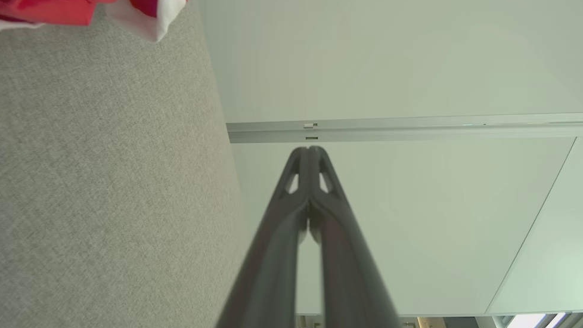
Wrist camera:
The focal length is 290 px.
> How far away does the spot at pixel (529, 45) sit from the point where this was shot? No need to be exact. Reply in plain English.
In camera coordinates, the spot at pixel (529, 45) has a depth of 61 centimeters.
> depth check: the spot at pixel (313, 38) vs the spot at pixel (506, 227), which is farther
Reply in plain English.
Of the pair the spot at pixel (313, 38) and the spot at pixel (506, 227), the one farther out is the spot at pixel (506, 227).
> From where this photo was taken, how far away is the spot at pixel (196, 154)? No need to be exact. Reply in plain English.
The spot at pixel (196, 154) sits 34 centimeters from the camera.
> between the spot at pixel (222, 70) and the spot at pixel (332, 16) which is further from camera
Reply in plain English.
From the camera's viewpoint, the farther of the spot at pixel (222, 70) and the spot at pixel (332, 16) is the spot at pixel (222, 70).
> How far away does the spot at pixel (22, 282) sit from the point where this was shot? No need to be exact. Reply in plain English.
From the viewpoint of this photo, the spot at pixel (22, 282) is 15 centimeters away.
> Checking: how far is the spot at pixel (196, 154) from the spot at pixel (506, 227)? No need to be exact. Reply in plain English.
The spot at pixel (196, 154) and the spot at pixel (506, 227) are 107 centimeters apart.
> Please give distance of the spot at pixel (332, 16) from the spot at pixel (529, 45). No need to be exact. Reply in plain English.
The spot at pixel (332, 16) and the spot at pixel (529, 45) sit about 45 centimeters from each other.
